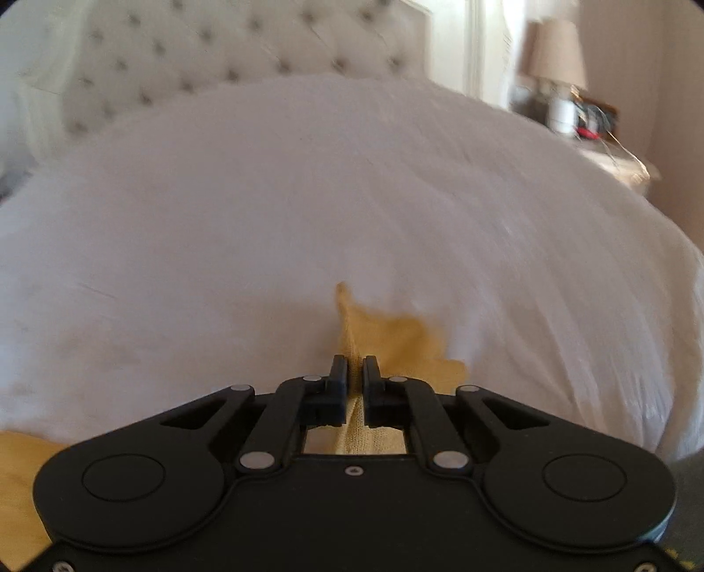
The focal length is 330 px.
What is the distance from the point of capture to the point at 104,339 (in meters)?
0.269

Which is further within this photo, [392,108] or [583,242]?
[392,108]

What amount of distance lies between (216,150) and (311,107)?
0.740 feet

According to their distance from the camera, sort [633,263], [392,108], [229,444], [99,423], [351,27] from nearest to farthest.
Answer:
[229,444] → [99,423] → [633,263] → [392,108] → [351,27]

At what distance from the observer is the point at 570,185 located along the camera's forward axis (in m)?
0.427

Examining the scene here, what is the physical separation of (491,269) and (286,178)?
31.9 centimetres

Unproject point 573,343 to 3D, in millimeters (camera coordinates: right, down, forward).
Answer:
(194, 47, 244)

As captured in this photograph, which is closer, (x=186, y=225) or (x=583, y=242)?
(x=583, y=242)

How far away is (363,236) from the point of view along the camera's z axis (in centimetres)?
35.6

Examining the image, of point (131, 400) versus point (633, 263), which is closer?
point (131, 400)

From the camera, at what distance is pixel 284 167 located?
0.481 metres

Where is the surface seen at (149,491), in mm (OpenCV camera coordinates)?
(-37, 36, 41)

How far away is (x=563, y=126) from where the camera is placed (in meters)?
0.825

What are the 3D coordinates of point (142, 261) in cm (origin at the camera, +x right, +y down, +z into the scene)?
(-28.4, -4.0, 35.9)

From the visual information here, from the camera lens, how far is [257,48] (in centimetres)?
75.6

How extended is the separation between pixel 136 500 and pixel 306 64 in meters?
1.078

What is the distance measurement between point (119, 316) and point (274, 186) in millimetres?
279

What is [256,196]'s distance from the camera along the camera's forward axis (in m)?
0.435

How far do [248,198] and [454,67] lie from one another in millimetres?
890

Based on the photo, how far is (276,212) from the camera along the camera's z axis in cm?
40.2

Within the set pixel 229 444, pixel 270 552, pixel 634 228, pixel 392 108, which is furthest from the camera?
pixel 392 108

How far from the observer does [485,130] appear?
1.833 feet

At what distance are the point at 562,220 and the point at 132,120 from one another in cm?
108.5
